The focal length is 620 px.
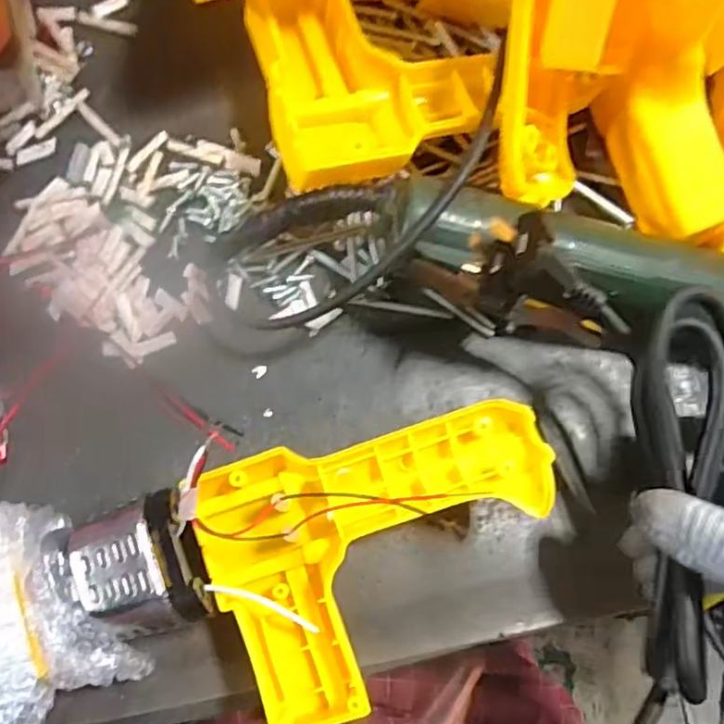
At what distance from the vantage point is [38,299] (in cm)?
29.7

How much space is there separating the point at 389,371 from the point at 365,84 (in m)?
0.136

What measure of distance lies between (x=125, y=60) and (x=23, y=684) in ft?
1.030

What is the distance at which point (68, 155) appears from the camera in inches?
12.93

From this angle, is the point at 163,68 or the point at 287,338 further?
the point at 163,68

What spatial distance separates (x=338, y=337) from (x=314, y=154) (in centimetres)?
8.1

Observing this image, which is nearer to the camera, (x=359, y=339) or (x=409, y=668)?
(x=359, y=339)

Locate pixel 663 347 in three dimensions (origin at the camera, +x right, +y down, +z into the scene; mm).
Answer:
(116, -1, 267)

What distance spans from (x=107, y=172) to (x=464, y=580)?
26.9 centimetres

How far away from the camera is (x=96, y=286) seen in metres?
0.302

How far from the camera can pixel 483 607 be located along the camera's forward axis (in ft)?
0.934

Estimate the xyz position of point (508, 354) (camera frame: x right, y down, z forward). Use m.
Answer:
(0.071, 0.001, 0.331)

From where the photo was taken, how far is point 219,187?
0.330 meters

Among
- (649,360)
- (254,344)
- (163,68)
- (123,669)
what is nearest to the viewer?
(123,669)

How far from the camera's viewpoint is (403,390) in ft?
1.031

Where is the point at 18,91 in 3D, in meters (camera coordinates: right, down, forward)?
(-0.168, -0.125, 0.317)

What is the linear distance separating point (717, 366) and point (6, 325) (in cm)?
31.4

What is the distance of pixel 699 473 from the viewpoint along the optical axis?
270mm

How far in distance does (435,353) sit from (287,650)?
162 millimetres

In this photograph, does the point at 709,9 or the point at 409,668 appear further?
the point at 409,668

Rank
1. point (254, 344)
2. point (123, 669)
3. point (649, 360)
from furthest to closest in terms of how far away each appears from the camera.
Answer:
point (254, 344) → point (649, 360) → point (123, 669)

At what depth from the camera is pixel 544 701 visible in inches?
15.94

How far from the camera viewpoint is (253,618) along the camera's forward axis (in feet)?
0.839
